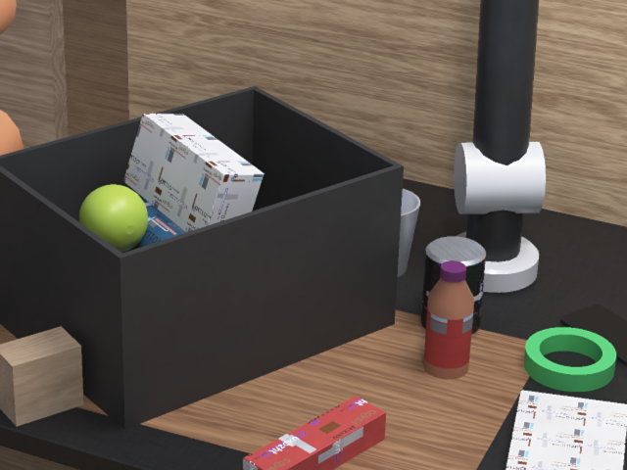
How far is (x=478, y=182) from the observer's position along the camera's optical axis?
2155mm

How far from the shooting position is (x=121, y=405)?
190.8 cm

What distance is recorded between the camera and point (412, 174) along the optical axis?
2.507m

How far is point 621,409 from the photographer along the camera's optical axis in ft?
6.356

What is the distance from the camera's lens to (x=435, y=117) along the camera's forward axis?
245.2 cm

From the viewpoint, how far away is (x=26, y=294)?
2029 mm

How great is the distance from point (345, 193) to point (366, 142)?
20.94 inches

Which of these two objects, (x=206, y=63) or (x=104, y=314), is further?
(x=206, y=63)

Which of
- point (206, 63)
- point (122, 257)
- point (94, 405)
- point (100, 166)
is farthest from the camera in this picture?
point (206, 63)

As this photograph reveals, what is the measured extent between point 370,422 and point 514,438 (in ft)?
0.525

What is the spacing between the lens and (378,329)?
212.6 centimetres

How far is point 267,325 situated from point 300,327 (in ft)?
0.172

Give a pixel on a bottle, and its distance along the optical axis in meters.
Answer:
[449,324], 1.995 meters

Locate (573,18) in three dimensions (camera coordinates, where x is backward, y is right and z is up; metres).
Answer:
(-2.300, 0.351, 0.293)

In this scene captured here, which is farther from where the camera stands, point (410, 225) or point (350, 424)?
point (410, 225)

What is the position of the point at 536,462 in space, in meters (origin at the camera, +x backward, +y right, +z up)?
(-1.841, 0.241, -0.246)

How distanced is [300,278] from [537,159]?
0.373 metres

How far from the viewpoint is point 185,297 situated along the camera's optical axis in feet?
6.226
